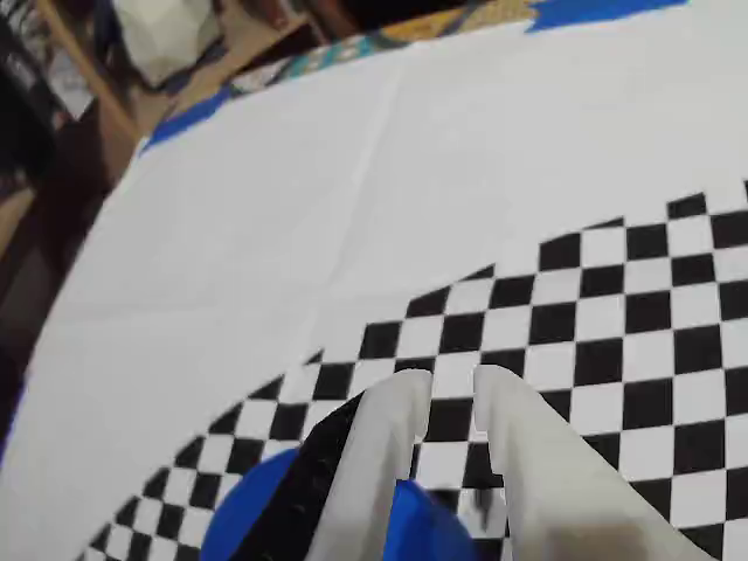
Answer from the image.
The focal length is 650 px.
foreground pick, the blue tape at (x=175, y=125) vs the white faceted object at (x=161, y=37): The blue tape.
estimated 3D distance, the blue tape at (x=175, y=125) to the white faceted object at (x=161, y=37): 59.7cm.
